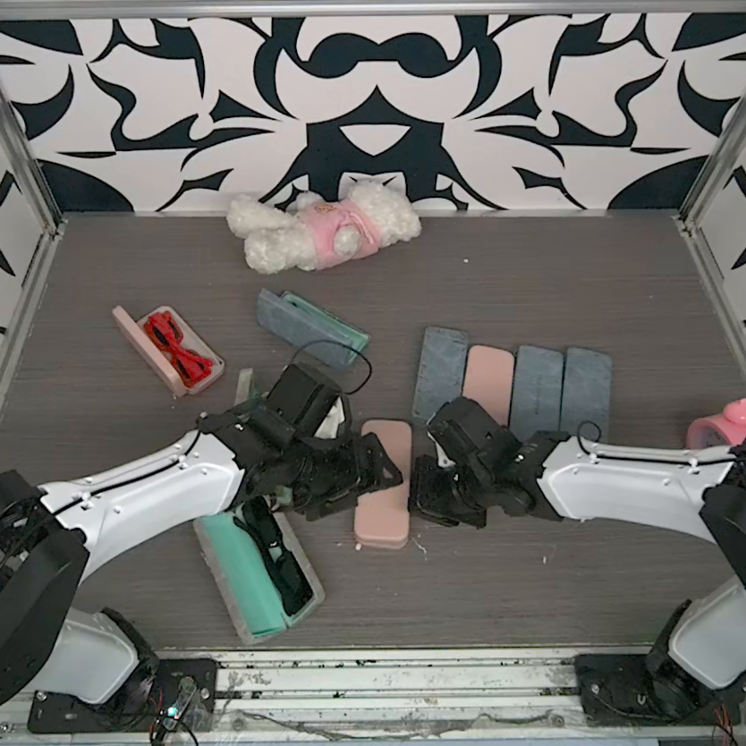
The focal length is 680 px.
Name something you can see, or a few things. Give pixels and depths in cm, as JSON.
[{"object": "white pink plush toy", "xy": [312, 232], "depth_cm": 107.8}, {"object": "pink case red glasses", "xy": [187, 364], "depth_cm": 101.7}, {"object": "empty grey teal case", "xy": [317, 331], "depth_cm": 97.4}]
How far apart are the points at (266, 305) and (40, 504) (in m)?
0.562
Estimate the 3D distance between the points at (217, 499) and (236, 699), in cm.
32.2
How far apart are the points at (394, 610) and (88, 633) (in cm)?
38.8
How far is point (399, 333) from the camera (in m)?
1.041
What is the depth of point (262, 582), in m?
0.820
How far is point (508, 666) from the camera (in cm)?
78.4
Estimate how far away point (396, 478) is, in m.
0.803
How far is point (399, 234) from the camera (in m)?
1.107
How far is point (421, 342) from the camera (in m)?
1.026
